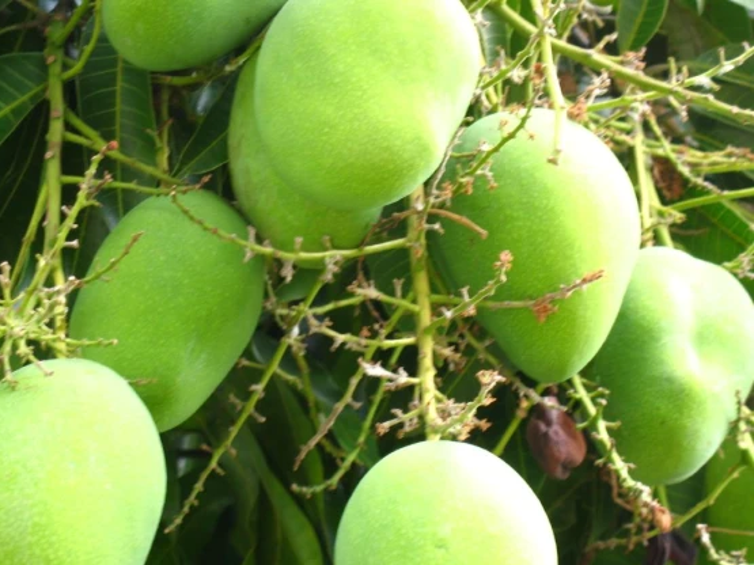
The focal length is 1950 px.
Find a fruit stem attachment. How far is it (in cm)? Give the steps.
Location: (424, 317)
Edges: (416, 192), (429, 439)
Size in the image = √((429 − 416)² + (439 − 192)²) = 247 px
Actual size ≈ 9.5 cm
Depth = focal length × actual size ÷ size in the image = 1950 × 9.5 ÷ 247 = 75.0 cm
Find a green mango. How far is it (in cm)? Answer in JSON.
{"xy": [57, 508], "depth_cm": 65.4}
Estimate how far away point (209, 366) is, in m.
0.770
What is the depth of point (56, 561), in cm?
65.3
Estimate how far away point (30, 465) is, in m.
0.659
